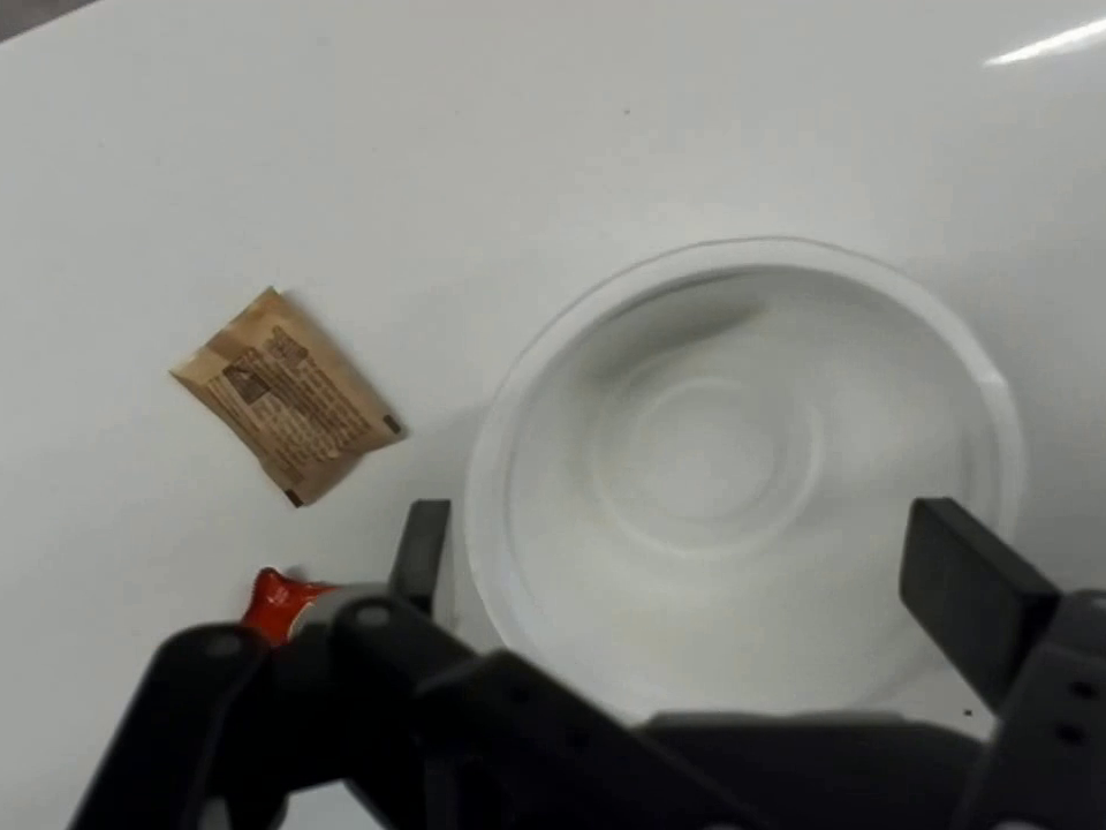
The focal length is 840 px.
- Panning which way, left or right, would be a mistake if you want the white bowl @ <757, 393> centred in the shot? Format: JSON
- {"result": "left"}
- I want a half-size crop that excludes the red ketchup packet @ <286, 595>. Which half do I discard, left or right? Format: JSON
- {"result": "left"}
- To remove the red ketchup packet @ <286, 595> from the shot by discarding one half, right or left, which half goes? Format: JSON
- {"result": "left"}
